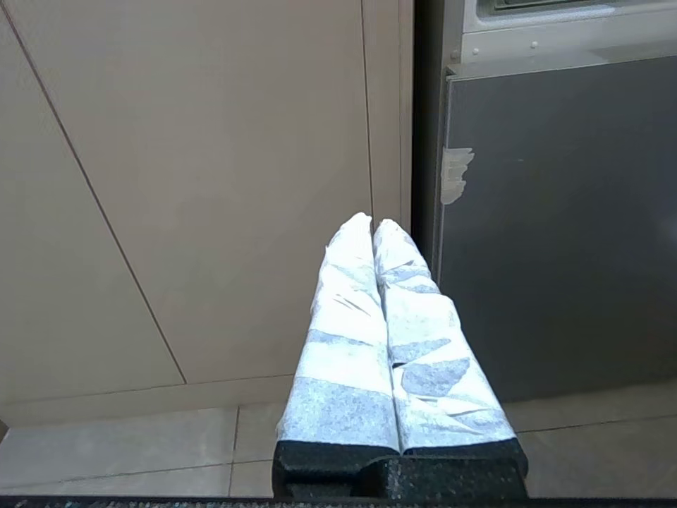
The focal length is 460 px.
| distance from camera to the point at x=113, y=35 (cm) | 59.8 |
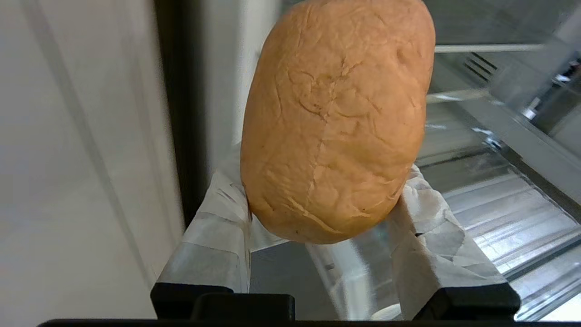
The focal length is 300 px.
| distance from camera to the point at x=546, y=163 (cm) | 47.1 |
